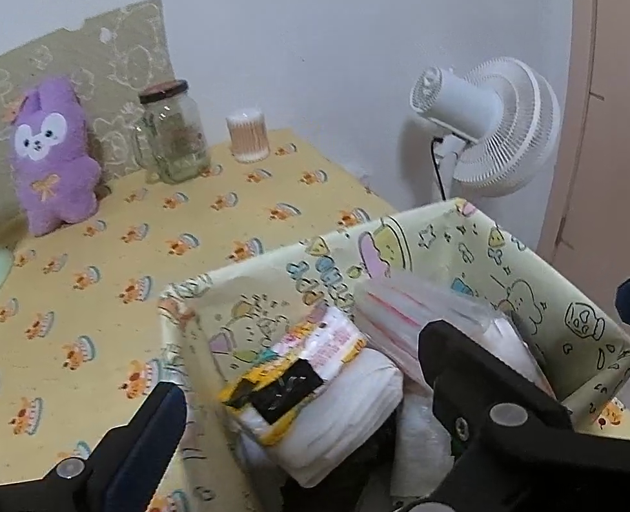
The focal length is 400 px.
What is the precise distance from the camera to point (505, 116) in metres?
0.64

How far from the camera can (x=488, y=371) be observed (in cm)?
7.8

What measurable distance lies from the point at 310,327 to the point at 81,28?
1.953 feet

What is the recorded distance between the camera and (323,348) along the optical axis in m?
0.18

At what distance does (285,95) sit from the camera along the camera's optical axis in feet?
2.24

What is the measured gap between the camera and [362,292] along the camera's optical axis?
0.24 metres

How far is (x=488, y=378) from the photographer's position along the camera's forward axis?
3.07 inches

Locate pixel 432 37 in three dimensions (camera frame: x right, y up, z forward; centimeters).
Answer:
(24.9, 47.3, 73.7)

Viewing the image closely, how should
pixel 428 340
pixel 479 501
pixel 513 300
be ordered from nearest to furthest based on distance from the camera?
pixel 479 501 → pixel 428 340 → pixel 513 300

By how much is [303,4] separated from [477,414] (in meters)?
0.71

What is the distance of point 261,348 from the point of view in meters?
0.23

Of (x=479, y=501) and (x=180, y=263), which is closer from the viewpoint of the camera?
(x=479, y=501)

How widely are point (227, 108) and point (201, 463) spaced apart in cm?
63.0

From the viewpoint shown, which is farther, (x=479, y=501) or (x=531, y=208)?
(x=531, y=208)

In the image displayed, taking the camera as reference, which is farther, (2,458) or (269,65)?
(269,65)

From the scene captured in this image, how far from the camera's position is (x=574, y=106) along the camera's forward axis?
93.7 cm

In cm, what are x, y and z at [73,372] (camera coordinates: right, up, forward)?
(-20.9, -9.7, 28.6)

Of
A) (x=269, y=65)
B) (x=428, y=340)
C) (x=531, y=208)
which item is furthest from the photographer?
(x=531, y=208)

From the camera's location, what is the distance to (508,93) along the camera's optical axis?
2.086 ft

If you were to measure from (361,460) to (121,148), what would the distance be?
61.5cm

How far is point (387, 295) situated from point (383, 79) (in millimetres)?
667

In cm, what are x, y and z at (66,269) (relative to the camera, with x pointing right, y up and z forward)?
(-30.2, -1.2, 41.5)

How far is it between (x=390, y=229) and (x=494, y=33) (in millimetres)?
862
